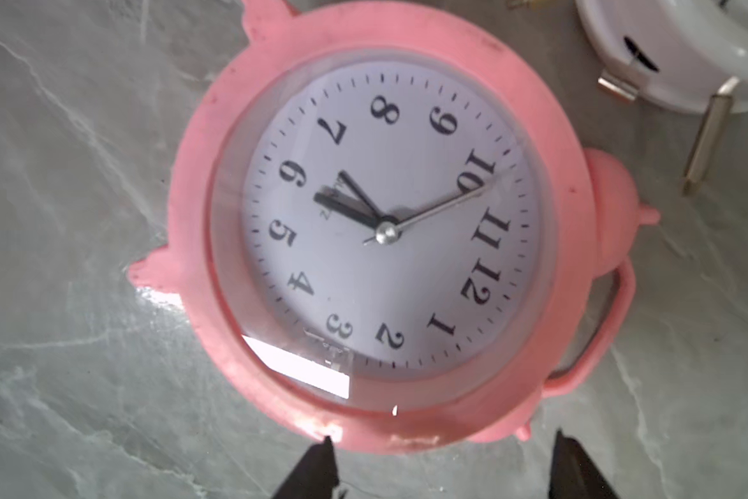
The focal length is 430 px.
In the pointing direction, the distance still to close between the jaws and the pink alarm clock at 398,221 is 4 cm.
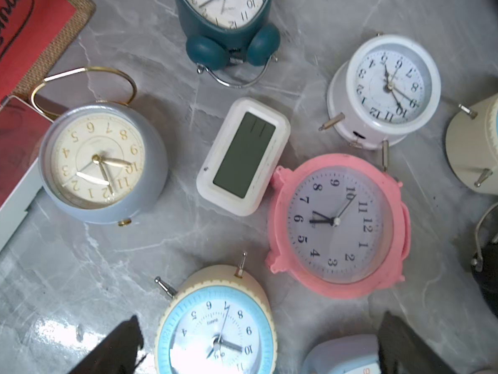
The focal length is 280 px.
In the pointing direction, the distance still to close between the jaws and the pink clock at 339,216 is 13 cm.
